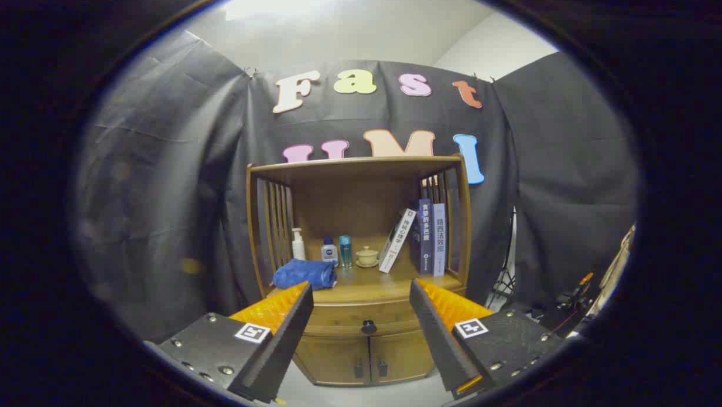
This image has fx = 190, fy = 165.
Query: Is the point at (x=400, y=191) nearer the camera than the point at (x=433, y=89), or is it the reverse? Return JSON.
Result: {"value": "point at (x=400, y=191)"}
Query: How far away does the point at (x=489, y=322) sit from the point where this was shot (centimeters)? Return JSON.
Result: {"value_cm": 5.9}
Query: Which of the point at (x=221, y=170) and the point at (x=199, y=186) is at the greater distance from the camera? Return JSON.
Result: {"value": "point at (x=221, y=170)"}
